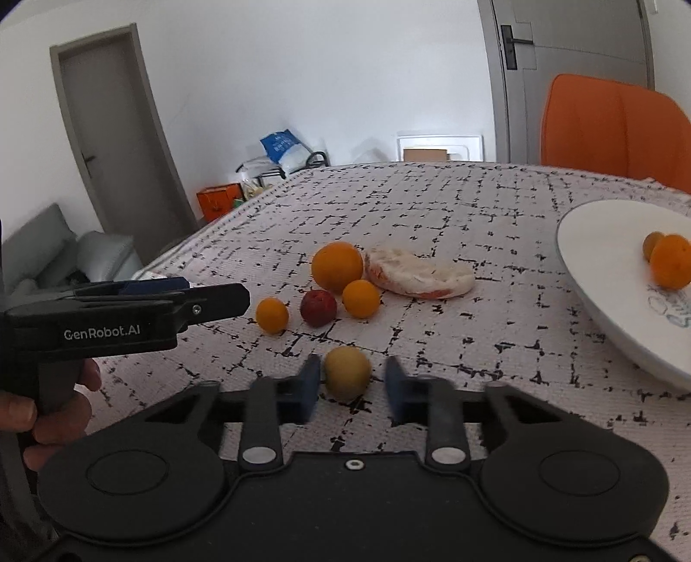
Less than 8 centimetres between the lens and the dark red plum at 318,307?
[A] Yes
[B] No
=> [B] No
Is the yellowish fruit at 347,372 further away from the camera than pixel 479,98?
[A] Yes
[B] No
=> [B] No
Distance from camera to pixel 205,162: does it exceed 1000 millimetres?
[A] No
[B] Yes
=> [B] Yes
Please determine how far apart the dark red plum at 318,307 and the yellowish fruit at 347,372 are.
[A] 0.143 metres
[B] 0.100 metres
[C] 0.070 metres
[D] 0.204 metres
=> [C] 0.070 metres
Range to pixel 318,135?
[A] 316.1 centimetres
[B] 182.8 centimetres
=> [B] 182.8 centimetres
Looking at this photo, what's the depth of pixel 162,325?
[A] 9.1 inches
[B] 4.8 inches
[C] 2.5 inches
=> [B] 4.8 inches
